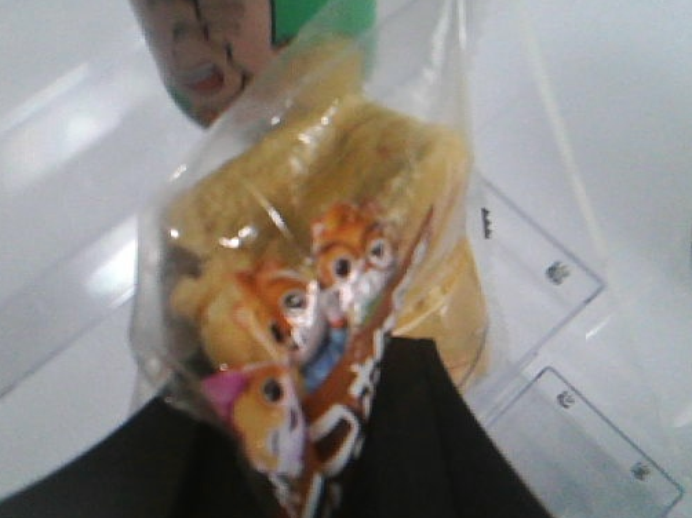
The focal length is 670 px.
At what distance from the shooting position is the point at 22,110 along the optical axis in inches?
17.03

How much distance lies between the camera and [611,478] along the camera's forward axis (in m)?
0.338

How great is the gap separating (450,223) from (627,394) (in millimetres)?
269

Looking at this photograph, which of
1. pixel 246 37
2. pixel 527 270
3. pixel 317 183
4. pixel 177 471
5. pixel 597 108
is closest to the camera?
pixel 177 471

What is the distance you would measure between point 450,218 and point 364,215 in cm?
2.9

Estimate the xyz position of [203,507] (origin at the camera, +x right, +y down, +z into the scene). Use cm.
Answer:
(-1.7, 2.9, 8.0)

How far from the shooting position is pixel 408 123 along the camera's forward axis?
4.90 inches

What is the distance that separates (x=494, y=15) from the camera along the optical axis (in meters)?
0.464

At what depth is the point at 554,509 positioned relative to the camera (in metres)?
0.334

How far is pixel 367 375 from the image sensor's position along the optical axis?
9.4 centimetres

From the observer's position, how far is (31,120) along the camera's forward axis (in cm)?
42.9

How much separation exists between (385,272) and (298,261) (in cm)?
1.4

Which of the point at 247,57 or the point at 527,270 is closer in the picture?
the point at 247,57

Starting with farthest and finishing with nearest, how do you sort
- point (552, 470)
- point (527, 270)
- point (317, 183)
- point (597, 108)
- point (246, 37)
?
point (597, 108) > point (527, 270) > point (552, 470) > point (246, 37) > point (317, 183)

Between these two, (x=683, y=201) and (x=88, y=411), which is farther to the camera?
(x=683, y=201)

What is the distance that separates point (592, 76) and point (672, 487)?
249 mm

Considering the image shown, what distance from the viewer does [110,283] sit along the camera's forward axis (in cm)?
38.0

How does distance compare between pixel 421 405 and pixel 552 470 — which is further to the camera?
pixel 552 470

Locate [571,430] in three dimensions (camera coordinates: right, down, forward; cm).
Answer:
(11.2, 8.5, 34.8)

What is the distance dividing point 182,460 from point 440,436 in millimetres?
33

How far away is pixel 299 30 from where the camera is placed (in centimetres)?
15.8

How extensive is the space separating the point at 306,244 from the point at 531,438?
28.4 centimetres

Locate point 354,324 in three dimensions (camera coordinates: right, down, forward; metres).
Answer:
(0.001, 0.009, 0.094)
